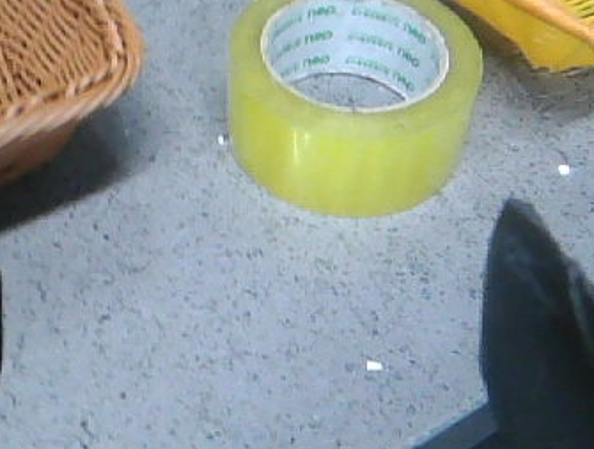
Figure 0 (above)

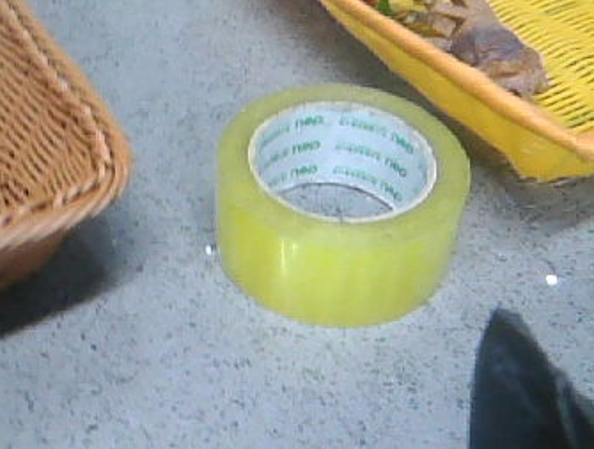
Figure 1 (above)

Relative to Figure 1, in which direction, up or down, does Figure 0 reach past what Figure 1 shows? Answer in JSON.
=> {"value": "down"}
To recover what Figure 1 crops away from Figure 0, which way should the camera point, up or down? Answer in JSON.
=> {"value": "down"}
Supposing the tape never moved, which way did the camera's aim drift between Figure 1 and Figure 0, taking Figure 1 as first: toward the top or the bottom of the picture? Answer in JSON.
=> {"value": "the bottom"}
